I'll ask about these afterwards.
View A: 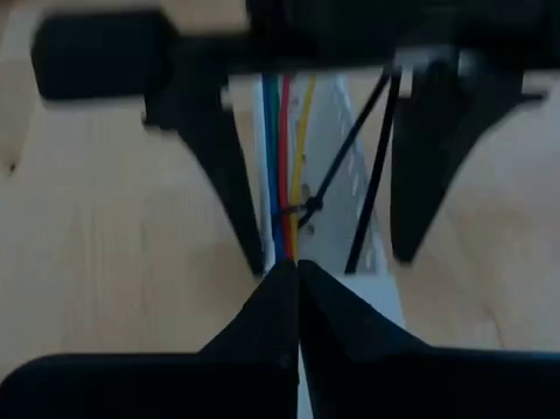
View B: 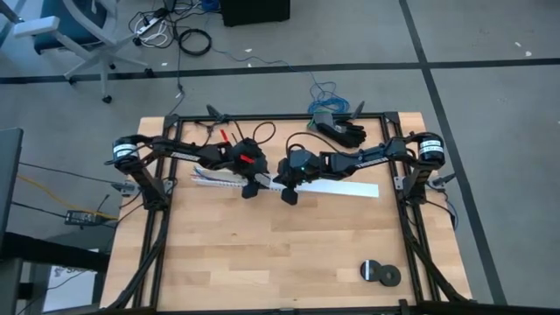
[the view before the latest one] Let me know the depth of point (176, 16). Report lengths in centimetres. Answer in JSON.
{"answer_cm": 33.1}
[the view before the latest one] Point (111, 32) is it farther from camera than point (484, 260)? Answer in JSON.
{"answer": false}
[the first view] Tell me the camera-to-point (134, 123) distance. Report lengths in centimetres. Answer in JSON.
{"answer_cm": 26.8}
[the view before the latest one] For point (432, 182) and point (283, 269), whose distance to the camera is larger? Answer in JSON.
{"answer": "point (432, 182)"}
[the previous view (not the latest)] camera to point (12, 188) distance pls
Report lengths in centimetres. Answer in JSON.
{"answer_cm": 24.4}
